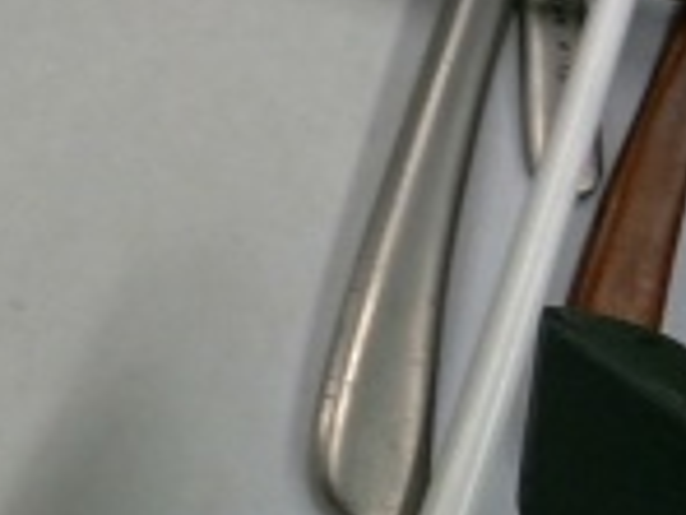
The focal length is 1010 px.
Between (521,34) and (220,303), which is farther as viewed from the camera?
(521,34)

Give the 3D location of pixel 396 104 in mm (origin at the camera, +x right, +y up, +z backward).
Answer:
(8, 26, -178)

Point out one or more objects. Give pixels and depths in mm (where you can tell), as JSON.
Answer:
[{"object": "white chopstick", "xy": [512, 327]}, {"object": "silver spoon handle", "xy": [410, 285], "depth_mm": 163}, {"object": "brown wooden spoon", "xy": [679, 99], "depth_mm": 186}]

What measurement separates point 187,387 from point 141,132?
0.043m

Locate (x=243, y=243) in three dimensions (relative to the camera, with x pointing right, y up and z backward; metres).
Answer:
(-0.016, 0.002, -0.162)

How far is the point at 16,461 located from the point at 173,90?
0.217 ft

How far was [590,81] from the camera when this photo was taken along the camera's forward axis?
0.549 feet

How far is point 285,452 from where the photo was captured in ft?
0.502

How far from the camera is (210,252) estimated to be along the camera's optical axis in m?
0.160

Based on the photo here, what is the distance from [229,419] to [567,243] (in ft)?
0.214

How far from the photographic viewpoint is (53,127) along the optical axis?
6.23 inches

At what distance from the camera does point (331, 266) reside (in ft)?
0.541

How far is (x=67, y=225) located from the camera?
0.154 m

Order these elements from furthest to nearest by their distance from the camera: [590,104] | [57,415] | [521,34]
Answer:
1. [521,34]
2. [590,104]
3. [57,415]

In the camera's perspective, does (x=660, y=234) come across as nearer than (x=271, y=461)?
No

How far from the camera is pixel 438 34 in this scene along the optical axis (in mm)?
178

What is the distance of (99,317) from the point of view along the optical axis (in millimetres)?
151

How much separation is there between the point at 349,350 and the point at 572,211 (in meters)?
0.048
